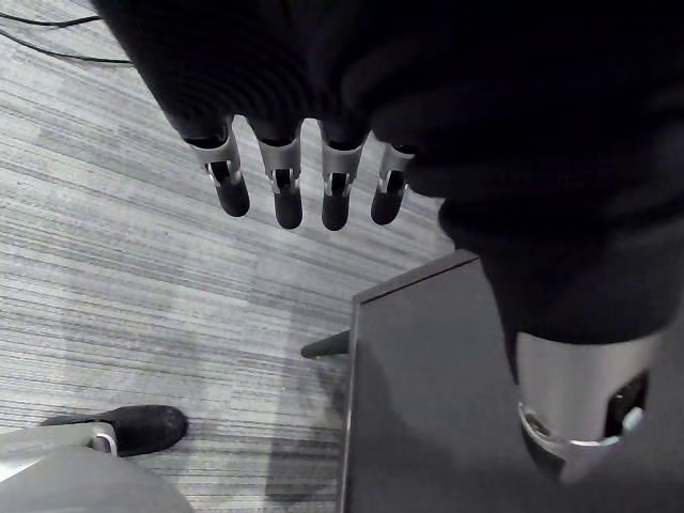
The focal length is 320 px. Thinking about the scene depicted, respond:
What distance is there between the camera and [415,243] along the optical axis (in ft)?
2.973

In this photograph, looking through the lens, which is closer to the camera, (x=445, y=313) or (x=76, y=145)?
(x=445, y=313)

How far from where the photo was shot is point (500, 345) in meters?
0.241

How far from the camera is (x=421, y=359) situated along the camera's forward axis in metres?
0.311

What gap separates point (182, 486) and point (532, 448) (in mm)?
619

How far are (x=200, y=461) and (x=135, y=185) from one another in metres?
0.499

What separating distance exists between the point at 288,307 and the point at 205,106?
628mm

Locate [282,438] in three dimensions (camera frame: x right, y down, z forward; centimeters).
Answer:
(-12.7, 32.2, 59.6)

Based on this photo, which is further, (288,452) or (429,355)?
(288,452)

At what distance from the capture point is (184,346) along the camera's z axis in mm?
562

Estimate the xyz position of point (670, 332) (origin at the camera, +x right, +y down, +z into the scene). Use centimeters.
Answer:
(15.9, 3.4, 15.8)

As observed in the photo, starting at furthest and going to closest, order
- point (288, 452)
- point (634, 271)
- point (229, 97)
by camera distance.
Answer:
point (288, 452)
point (229, 97)
point (634, 271)

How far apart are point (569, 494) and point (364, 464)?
0.218 metres

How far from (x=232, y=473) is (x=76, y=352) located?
0.316 metres

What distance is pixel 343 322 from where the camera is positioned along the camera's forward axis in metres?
0.728

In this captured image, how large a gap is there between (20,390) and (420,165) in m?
0.654

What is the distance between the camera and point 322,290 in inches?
28.53

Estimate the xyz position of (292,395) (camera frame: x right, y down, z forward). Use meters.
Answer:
(-0.115, 0.255, 0.628)

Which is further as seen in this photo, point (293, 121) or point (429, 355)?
point (429, 355)

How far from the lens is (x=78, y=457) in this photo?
21.2cm

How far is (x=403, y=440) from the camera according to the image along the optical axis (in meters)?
0.305

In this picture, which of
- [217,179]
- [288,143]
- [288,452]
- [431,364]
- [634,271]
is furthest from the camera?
[288,452]

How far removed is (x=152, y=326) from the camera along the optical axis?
548 millimetres
